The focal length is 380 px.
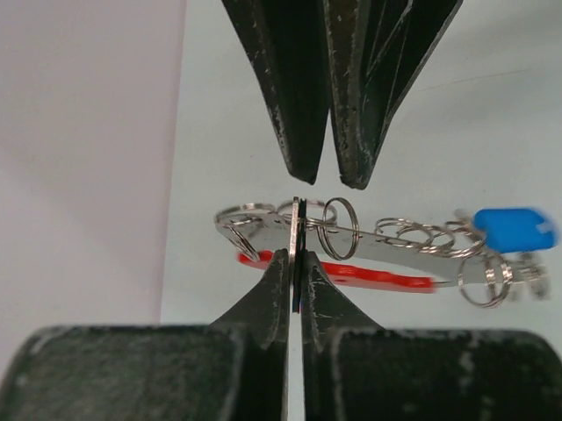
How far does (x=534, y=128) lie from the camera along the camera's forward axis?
0.315m

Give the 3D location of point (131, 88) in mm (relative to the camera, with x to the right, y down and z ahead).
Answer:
(-268, -220, 691)

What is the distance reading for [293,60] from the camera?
0.124 meters

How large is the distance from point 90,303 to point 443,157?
1.934 feet

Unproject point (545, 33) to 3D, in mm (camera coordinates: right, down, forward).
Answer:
(232, -155, 316)

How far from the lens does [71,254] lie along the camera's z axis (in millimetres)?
623

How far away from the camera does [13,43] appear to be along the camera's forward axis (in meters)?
0.572

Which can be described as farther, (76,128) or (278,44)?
(76,128)

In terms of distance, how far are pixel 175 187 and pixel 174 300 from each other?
0.684 ft

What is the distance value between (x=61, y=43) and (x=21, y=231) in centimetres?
30.3

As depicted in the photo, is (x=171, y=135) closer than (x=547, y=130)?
No

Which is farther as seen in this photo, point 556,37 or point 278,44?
point 556,37

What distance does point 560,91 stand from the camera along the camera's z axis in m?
0.304

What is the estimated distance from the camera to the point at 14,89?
57.3 centimetres

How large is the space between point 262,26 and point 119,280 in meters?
0.651

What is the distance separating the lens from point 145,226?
70.8 centimetres

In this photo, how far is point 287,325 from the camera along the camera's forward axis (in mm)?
76
